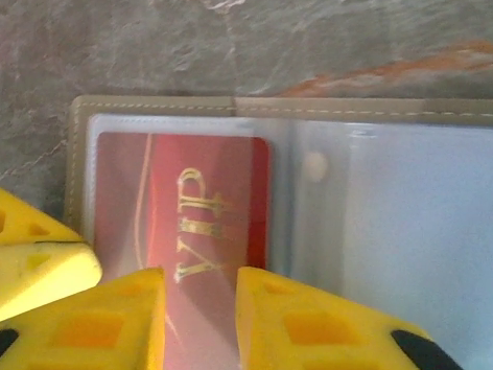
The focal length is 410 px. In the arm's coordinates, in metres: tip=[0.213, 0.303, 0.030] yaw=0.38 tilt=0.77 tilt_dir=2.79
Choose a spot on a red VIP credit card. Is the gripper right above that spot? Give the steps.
Red VIP credit card: pixel (198, 189)
Spot straight below the gripper: (226, 276)
Error right in the picture ≈ -0.009 m
Error up in the picture ≈ 0.022 m
Picture right, in the arm's axes = (cos(yaw), sin(yaw)) = (cos(0.38), sin(0.38)) = (0.929, 0.371)
Picture up, in the arm's axes = (-sin(yaw), cos(yaw)) = (-0.371, 0.929)
Move = error right × picture right + error up × picture up = -0.009 × (0.929, 0.371) + 0.022 × (-0.371, 0.929) = (-0.017, 0.017) m
Goal = tip + move = (0.213, 0.303) + (-0.017, 0.017) = (0.196, 0.320) m
Distance to move = √((-0.017)² + 0.017²) = 0.024 m
Lined up (within 0.02 m)? 0.024 ≥ 0.02, so no
